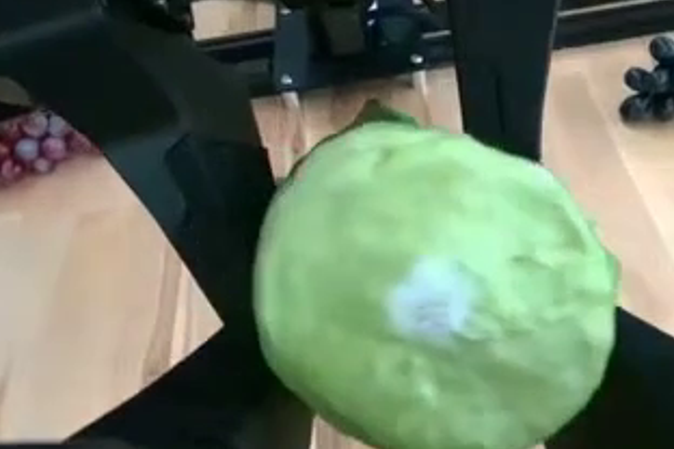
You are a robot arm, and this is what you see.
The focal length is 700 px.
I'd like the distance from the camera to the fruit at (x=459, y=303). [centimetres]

Roughly 7.0 centimetres.

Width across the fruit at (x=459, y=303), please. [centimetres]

Roughly 4.0 centimetres.

